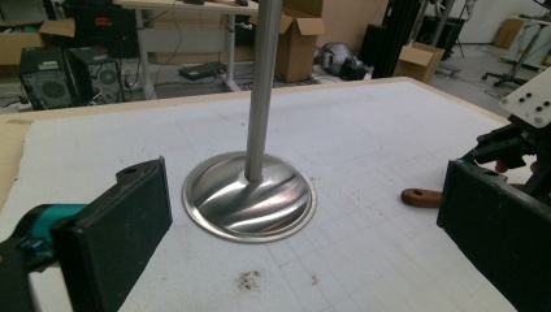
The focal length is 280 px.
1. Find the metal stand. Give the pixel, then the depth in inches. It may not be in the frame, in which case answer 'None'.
(250,198), 12.0 in
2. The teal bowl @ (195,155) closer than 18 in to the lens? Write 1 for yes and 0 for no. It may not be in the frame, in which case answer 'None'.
None
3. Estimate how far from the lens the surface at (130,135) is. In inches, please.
15.2 in.
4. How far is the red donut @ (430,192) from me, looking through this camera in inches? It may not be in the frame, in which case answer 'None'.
None
